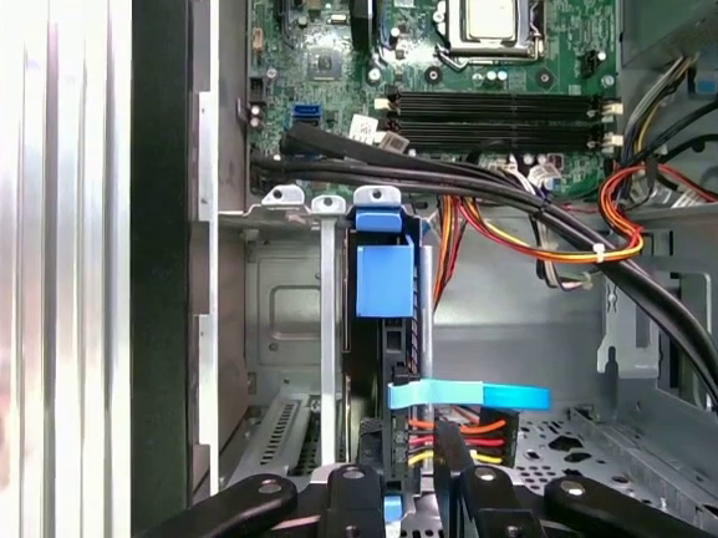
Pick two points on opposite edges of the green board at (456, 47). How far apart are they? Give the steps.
True size ≈ 23.6 cm
Edge pixels: (263, 47), (615, 47)
Size in the image = 615 − 263 = 352 px
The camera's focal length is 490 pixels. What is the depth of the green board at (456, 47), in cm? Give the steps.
Depth = focal length × true size / size in the image = 490 × 23.6 / 352 = 32.9 cm
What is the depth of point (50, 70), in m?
0.325
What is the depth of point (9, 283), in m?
0.324
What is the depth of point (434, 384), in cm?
17.5
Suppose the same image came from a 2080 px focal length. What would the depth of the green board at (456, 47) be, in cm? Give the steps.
Depth = focal length × true size / size in the image = 2080 × 23.6 / 352 = 139.5 cm
